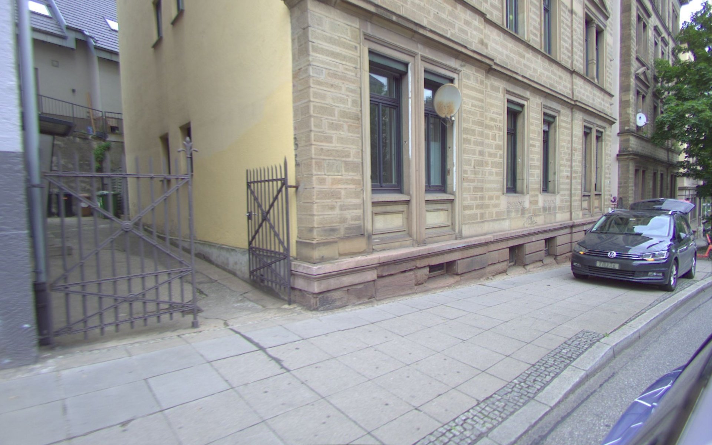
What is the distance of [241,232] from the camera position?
262 inches

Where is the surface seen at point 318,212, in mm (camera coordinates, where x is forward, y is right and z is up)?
(4921, -434, 70)

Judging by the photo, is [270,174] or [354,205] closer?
[354,205]

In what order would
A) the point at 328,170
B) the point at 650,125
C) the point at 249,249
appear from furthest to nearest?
the point at 650,125, the point at 249,249, the point at 328,170

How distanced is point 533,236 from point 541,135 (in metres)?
2.57

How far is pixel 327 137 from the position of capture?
4.99 meters

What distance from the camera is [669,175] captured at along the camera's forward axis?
2249cm

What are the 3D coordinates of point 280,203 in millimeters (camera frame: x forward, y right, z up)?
(5411, -1037, 206)

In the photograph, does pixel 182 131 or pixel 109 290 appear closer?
pixel 109 290

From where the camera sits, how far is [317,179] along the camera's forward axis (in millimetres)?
4904

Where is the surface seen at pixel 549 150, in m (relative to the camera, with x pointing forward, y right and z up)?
(10.68, 5.75, 1.90)

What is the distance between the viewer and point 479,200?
301 inches

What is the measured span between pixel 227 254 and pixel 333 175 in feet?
10.2

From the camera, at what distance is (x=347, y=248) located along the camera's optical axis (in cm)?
523

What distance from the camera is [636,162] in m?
16.6

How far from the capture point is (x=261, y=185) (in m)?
5.95

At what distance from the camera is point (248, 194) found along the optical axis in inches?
239

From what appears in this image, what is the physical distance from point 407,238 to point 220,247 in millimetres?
3689

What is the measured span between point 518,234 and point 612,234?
6.09 feet

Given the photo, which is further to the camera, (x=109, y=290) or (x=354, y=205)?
(x=109, y=290)

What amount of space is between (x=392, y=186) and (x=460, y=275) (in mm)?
2388

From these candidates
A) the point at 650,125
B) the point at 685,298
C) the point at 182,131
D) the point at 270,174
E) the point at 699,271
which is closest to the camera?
the point at 270,174

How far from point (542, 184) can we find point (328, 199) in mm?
8752
